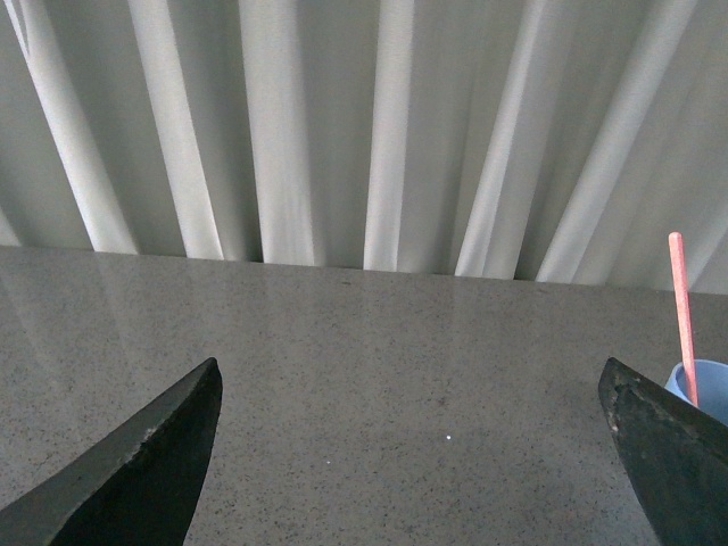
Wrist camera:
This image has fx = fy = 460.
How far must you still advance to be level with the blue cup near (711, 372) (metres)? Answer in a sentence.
The blue cup near (711, 372) lies ahead of the gripper tips, along the gripper axis, by 0.206 m.
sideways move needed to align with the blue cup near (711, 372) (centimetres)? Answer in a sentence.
The horizontal offset in the image from the tool tip to the blue cup near (711, 372) is 28.0 cm to the right.
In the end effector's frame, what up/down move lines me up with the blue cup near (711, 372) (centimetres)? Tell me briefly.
Move the gripper 18.3 cm down.
